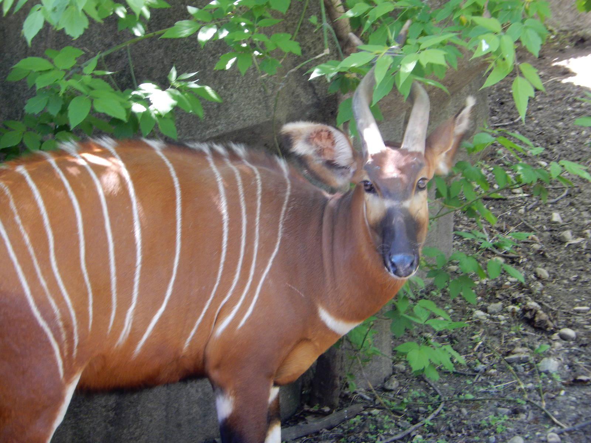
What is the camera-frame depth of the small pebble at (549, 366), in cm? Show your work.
Opposite edges: (537, 364), (559, 364)
Actual size across the line of sight ≈ 6.0 cm
Size in the image = 559 - 537 = 22 px
Focal length ≈ 4560 px
Depth = focal length × actual size / size in the image = 4560 × 6.0 / 22 = 1243.6 cm
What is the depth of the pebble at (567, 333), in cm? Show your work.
Opposite edges: (558, 334), (576, 334)
Actual size across the line of sight ≈ 5.4 cm
Size in the image = 576 - 558 = 18 px
Depth = focal length × actual size / size in the image = 4560 × 5.4 / 18 = 1368.0 cm
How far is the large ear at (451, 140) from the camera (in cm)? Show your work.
Opposite edges: (468, 96), (433, 174)
Actual size across the line of sight ≈ 22.2 cm
Size in the image = √((468 - 433)² + (174 - 96)²) = 85 px
Depth = focal length × actual size / size in the image = 4560 × 22.2 / 85 = 1191.0 cm
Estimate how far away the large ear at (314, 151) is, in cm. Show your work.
Opposite edges: (284, 124), (348, 187)
Actual size across the line of sight ≈ 22.5 cm
Size in the image = √((348 - 284)² + (187 - 124)²) = 90 px
Depth = focal length × actual size / size in the image = 4560 × 22.5 / 90 = 1140.0 cm
